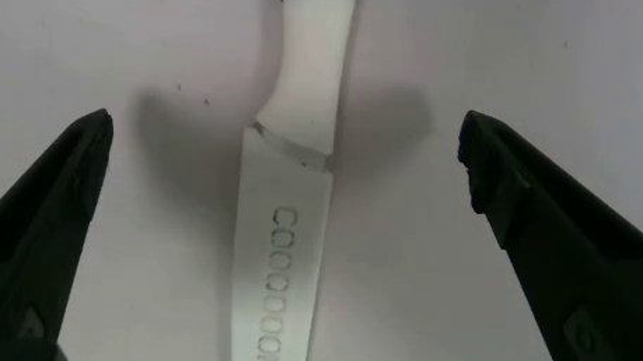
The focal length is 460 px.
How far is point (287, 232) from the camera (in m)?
0.14
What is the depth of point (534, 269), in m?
0.09
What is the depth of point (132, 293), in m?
0.15
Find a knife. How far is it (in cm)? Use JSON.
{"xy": [289, 140], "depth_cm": 13.3}
